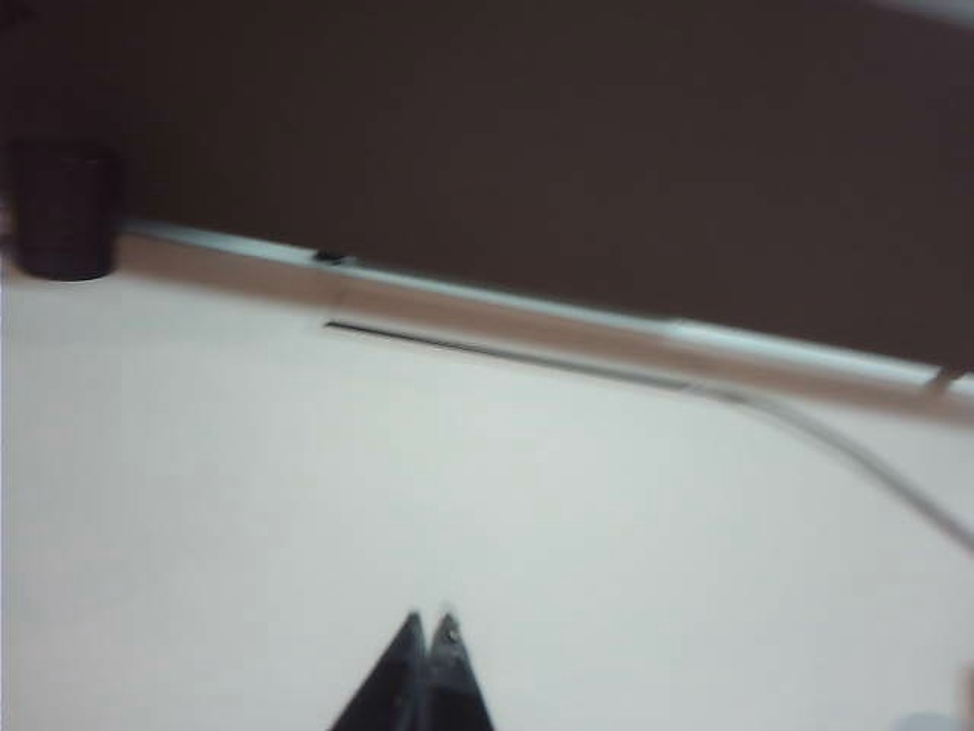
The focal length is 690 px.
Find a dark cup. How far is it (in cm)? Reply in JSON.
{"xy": [66, 189], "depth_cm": 52.1}
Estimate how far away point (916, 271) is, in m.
0.666
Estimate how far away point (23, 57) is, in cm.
57.2
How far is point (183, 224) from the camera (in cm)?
65.4
